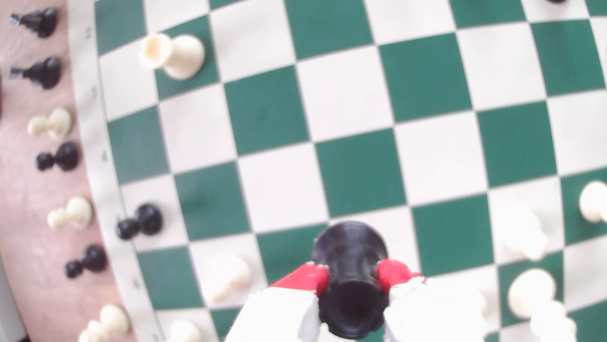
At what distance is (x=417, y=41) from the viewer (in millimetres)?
190

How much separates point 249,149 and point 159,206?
6.0 cm

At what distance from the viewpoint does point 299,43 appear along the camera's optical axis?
0.201 m

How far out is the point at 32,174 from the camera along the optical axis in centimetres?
24.6

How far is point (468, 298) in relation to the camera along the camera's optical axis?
19.7cm

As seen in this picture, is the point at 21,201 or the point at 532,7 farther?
the point at 21,201

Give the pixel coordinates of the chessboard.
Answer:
[346, 89]

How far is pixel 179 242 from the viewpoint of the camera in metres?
0.226

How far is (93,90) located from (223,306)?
5.54 inches

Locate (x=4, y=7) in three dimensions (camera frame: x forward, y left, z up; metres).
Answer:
(0.239, 0.238, 0.129)

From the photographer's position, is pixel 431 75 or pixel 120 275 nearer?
pixel 431 75

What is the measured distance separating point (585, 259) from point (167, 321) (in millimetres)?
231

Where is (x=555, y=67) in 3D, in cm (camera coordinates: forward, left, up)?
(17.8, -11.7, 5.0)

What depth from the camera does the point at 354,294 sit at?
91 millimetres

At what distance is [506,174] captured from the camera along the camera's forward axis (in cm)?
19.0

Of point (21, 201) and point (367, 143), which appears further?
point (21, 201)

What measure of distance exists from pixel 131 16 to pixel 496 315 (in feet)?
0.817

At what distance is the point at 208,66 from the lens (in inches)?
8.29
